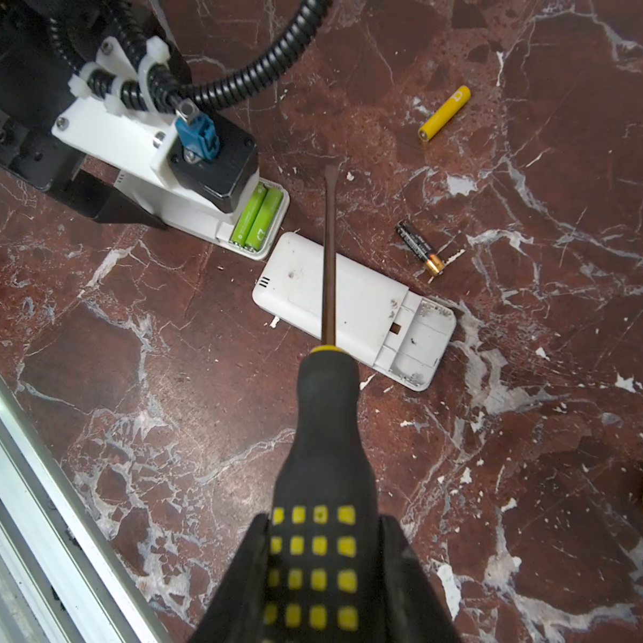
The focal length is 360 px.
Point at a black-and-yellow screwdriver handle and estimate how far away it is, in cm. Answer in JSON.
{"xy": [323, 592], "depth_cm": 6.4}
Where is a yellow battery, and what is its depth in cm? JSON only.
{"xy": [463, 95], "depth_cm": 25.6}
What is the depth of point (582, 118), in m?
0.252
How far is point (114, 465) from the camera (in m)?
0.255
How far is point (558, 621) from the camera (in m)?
0.207
